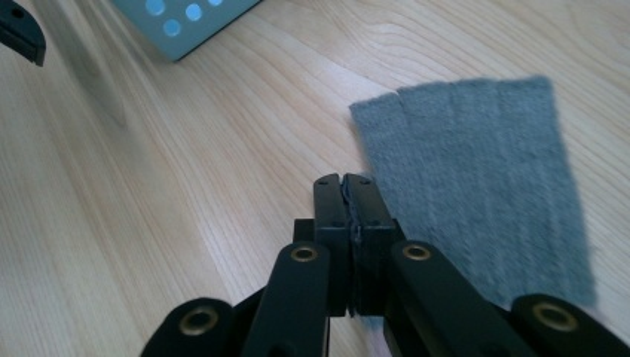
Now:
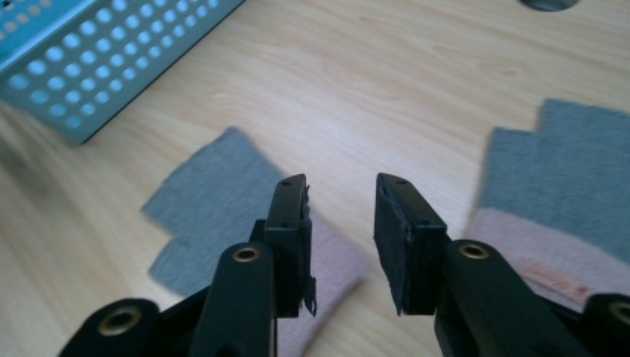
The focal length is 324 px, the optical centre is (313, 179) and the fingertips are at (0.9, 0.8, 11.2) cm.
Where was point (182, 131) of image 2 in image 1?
[321, 74]
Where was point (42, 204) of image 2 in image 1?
[119, 139]
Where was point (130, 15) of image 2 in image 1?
out of view
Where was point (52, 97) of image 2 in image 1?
out of view
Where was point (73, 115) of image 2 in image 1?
[173, 17]
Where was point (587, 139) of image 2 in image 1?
out of view
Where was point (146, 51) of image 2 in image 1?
out of view
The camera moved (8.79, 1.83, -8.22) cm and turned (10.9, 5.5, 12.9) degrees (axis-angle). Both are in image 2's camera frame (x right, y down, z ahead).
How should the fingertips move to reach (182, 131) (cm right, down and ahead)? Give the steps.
Match in image 1: (321, 74)
Lens distortion: small
Without the rotation = (321, 74) rotated by (-10.9, -5.5, -12.9) degrees = (274, 142)
Parallax in x = 274 - 182 = 92 px
Pixels from centre = 274 - 313 = -39 px
Depth = (focal length * move right - pixels from centre * move ahead) / parallax = (324 * 8.79 - (-39) * (-8.22)) / 92 = (2847.96 - 320.58) / 92 = 2527.38 / 92 = 27.5 cm
Right of the camera ≈ -11.3 cm
Down from the camera ≈ -4.1 cm
Offset = (right, down, depth) - fingertips = (-11.3, -4.1, 27.5) - (0.9, 0.8, 11.2) = (-12.2, -4.9, 16.3) cm
If I closed now, would that point be between the fingertips? no
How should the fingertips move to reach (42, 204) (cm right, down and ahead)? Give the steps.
Match in image 1: (119, 139)
Lens distortion: small
Without the rotation = (119, 139) rotated by (-10.9, -5.5, -12.9) degrees = (75, 251)
Parallax in y = 251 - 204 = 47 px
Pixels from centre = 251 - 179 = 72 px
Depth = (focal length * move down - pixels from centre * move ahead) / parallax = (324 * 1.83 - 72 * (-8.22)) / 47 = (592.92 - (-591.84)) / 47 = 1184.76 / 47 = 25.2 cm
Right of the camera ≈ -21.4 cm
Down from the camera ≈ 2.0 cm
Offset = (right, down, depth) - fingertips = (-21.4, 2.0, 25.2) - (0.9, 0.8, 11.2) = (-22.3, 1.2, 14.0) cm
If I closed now, would that point be between the fingertips? no
